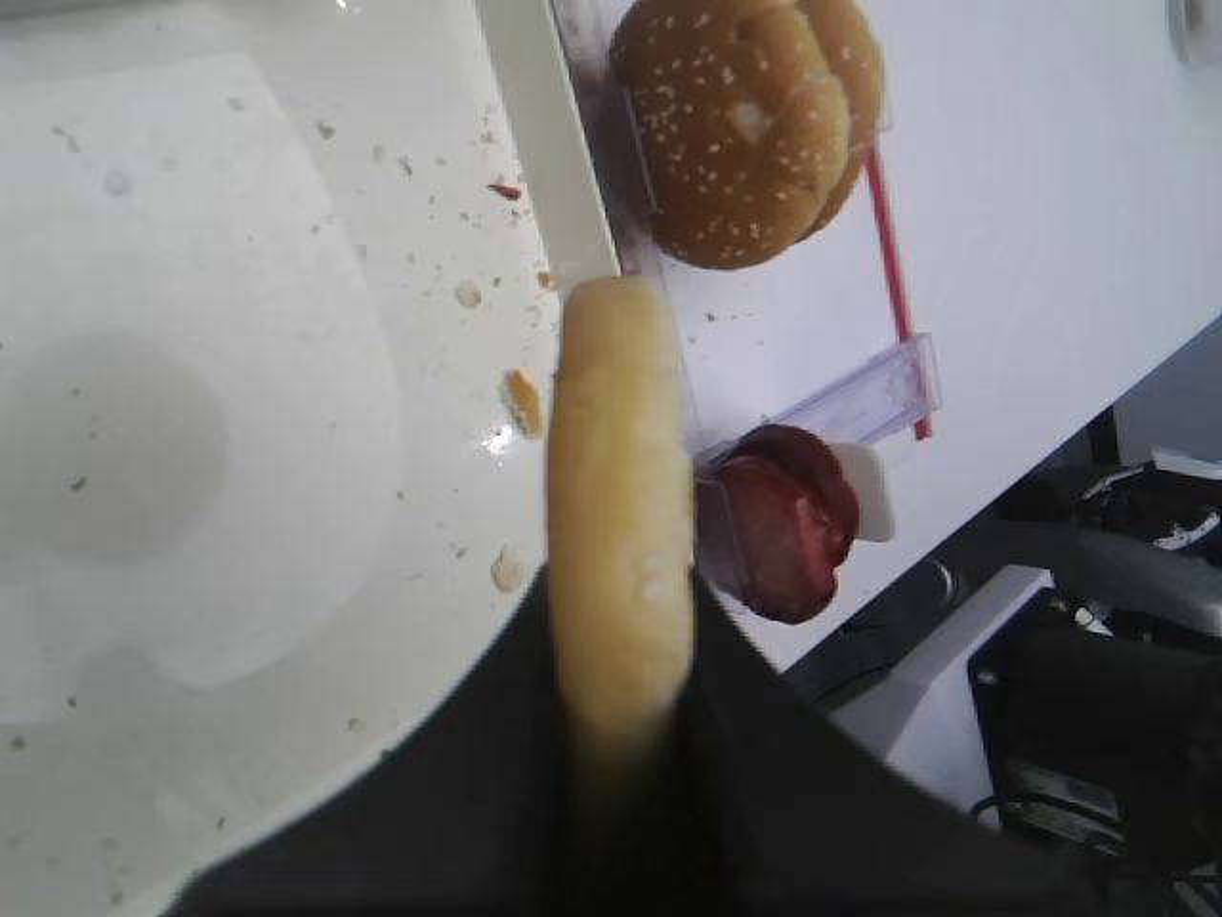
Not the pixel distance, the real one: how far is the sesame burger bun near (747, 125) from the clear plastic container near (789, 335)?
Approximately 5.4in.
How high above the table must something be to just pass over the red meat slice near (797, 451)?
Approximately 2.3in.
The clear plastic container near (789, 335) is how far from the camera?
Approximately 15.2in.
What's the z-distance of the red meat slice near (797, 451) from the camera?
Approximately 12.4in.
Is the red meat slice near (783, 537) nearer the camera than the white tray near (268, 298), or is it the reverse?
The white tray.
